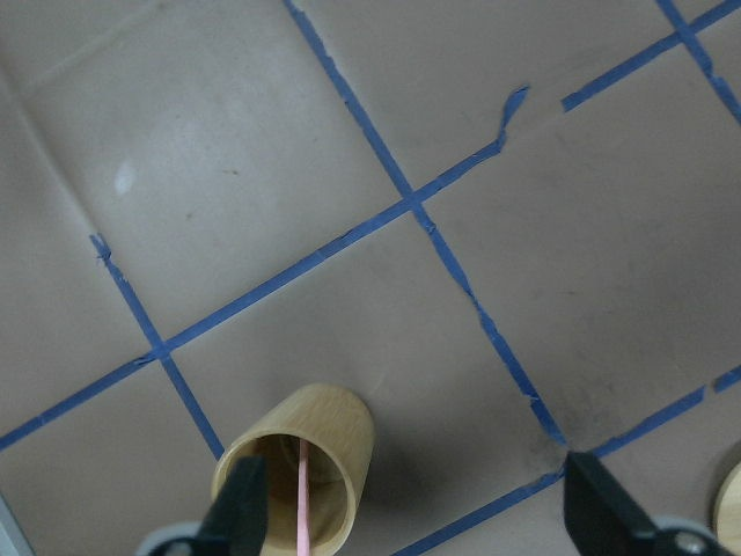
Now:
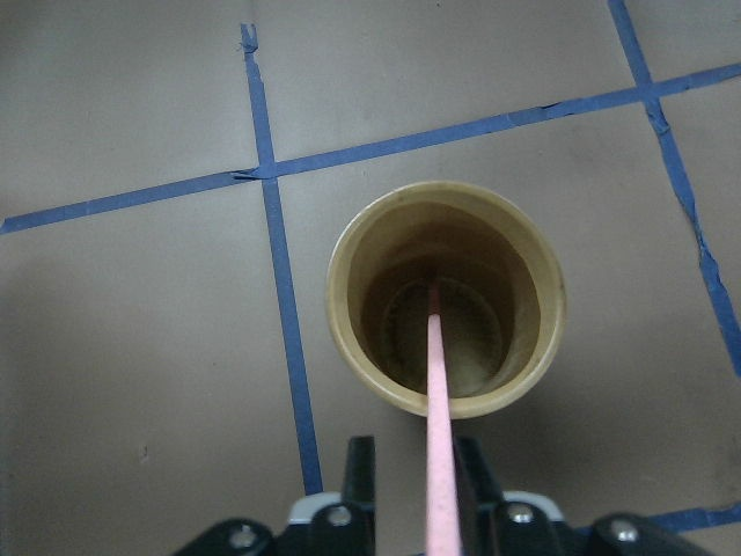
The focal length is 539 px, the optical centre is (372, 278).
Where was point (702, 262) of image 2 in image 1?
[482, 322]
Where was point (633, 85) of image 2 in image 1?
[400, 198]
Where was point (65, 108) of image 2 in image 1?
out of view
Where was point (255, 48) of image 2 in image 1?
[109, 253]
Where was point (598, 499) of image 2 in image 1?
[457, 503]
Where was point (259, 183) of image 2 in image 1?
[158, 361]
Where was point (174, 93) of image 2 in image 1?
[62, 310]
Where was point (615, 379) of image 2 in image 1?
[447, 422]
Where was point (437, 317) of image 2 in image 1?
[305, 463]
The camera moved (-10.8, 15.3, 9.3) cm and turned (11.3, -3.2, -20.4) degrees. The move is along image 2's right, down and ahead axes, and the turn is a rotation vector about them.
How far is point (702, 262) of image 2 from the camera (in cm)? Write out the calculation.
In image 1: (482, 322)
Lens distortion: small
Without the rotation = (482, 322) rotated by (-11.3, 3.2, 20.4) degrees = (476, 475)
Disparity in x = 476 − 702 = -226 px
Pixels from centre = 476 − 372 = 104 px
Depth = (focal length × move right − pixels from centre × move ahead) ÷ disparity = (539 × (-10.8) − 104 × 9.3) ÷ (-226) = (-5821.2 − 967.2) ÷ (-226) = -6788.4 ÷ (-226) = 30.0 cm
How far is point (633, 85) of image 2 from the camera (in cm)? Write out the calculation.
In image 1: (400, 198)
Lens distortion: small
Without the rotation = (400, 198) rotated by (-11.3, 3.2, 20.4) degrees = (437, 323)
Disparity in y = 323 − 85 = 238 px
Pixels from centre = 323 − 278 = 45 px
Depth = (focal length × move down − pixels from centre × move ahead) ÷ disparity = (539 × 15.3 − 45 × 9.3) ÷ 238 = (8246.7 − 418.5) ÷ 238 = 7828.2 ÷ 238 = 32.9 cm
